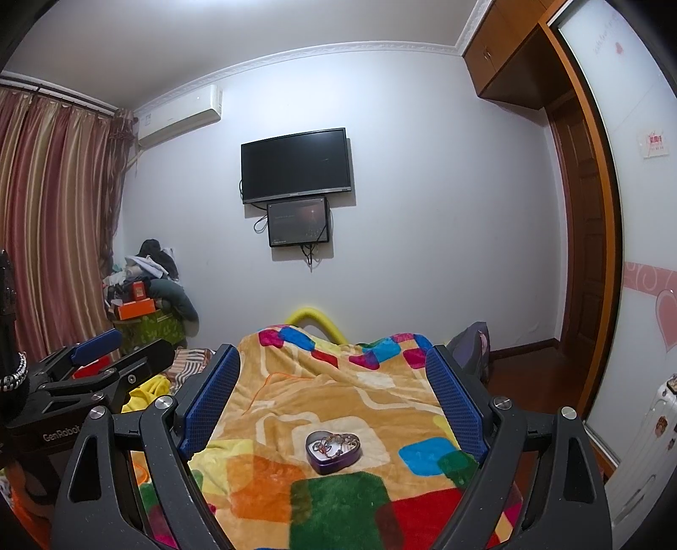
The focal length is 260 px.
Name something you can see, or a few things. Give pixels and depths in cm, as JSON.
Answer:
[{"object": "blanket", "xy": [296, 394], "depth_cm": 61.1}, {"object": "heart tin", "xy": [333, 452], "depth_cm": 39.6}]

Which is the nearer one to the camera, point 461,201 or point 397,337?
point 397,337

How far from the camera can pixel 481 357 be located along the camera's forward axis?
1.363 metres

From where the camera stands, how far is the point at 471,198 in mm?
1528

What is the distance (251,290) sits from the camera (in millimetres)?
1783

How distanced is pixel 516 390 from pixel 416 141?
70.14 inches

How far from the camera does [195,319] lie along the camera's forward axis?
1836 mm

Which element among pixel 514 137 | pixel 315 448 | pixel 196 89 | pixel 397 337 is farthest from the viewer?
pixel 196 89

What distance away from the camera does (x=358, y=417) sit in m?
0.512

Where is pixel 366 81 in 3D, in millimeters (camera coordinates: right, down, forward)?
(261, -1443, 1475)

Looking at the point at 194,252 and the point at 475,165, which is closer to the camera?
the point at 475,165

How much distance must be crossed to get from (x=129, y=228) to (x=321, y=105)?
1.942m

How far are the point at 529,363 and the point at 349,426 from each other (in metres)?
1.833

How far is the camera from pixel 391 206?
5.255 ft

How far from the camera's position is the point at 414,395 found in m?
0.700

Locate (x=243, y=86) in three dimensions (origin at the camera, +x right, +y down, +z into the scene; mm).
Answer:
(-678, -1531, 1557)

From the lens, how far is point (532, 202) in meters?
1.466

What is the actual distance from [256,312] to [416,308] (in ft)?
3.638
